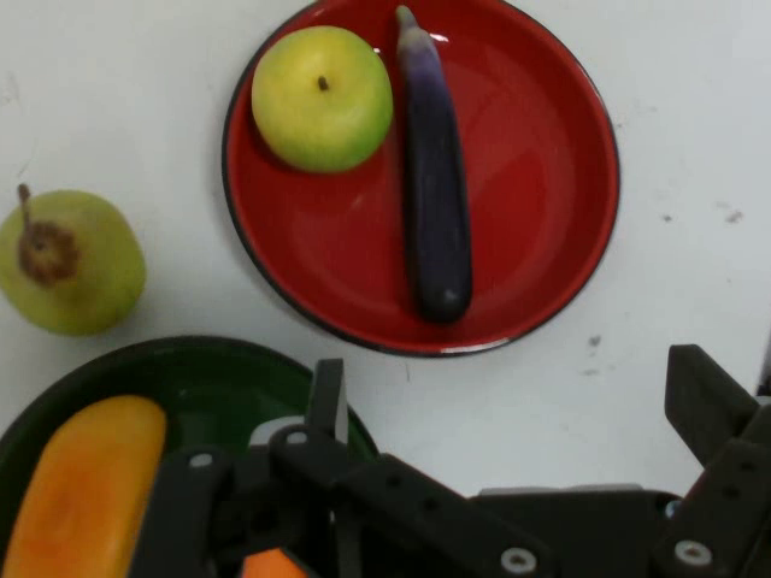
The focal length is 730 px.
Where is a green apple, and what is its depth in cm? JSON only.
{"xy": [322, 99], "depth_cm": 41.1}
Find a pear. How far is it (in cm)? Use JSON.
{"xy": [74, 271], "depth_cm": 35.3}
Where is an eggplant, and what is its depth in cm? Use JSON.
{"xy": [437, 225], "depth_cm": 42.2}
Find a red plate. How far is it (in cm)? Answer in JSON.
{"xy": [322, 235], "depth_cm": 45.4}
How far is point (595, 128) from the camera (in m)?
0.466
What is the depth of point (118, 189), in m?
0.457
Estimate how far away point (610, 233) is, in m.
0.443
